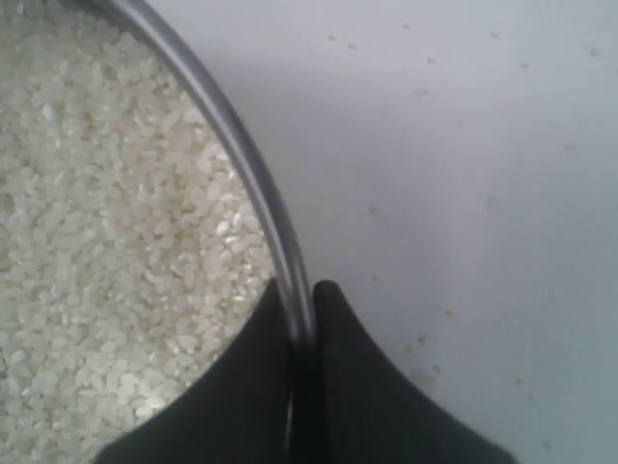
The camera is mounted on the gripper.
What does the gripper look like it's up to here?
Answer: It looks like it's gripping, or about to grip, the rim of a container of grains.
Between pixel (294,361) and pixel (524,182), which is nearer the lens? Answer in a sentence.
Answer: Of pixel (524,182) and pixel (294,361), the camera is closer to pixel (294,361).
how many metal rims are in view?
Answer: There's one metal rim in view.
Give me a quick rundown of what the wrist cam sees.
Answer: A curved, shiny metal rim runs from the top left down to the bottom middle, with lots of pale rice-like grains filling the area to its left. Right of the rim is a plain whitish surface with small brownish specks scattered on it. Dark gripper fingers come in from the bottom edge, right at the rim.
